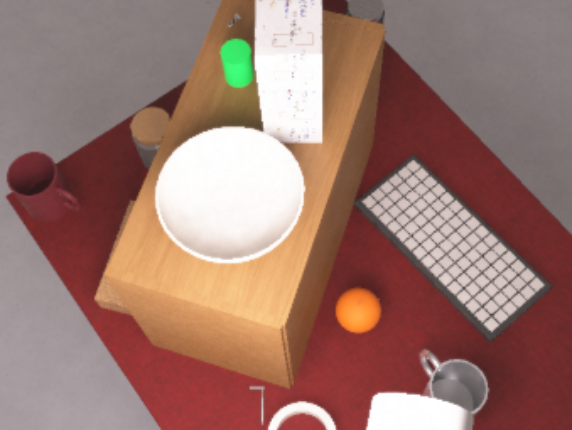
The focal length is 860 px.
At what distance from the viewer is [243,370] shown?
4.084 feet

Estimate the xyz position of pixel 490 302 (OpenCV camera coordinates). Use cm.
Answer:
(30.5, 13.1, 128.4)

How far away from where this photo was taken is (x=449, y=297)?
1.29 metres

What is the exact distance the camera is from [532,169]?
238.2cm

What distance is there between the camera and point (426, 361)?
1.23 meters

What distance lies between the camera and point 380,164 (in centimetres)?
140.4

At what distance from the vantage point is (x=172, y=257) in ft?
3.33

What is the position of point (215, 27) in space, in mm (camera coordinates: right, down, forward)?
(-94, -248, 1144)

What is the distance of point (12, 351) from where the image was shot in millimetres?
2230

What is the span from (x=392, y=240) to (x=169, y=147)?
425 mm

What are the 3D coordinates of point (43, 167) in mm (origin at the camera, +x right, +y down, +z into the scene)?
(-392, -76, 1377)

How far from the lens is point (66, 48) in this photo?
2613 millimetres

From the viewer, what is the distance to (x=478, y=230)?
133.2 centimetres

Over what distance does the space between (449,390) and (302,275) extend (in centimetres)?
37.2
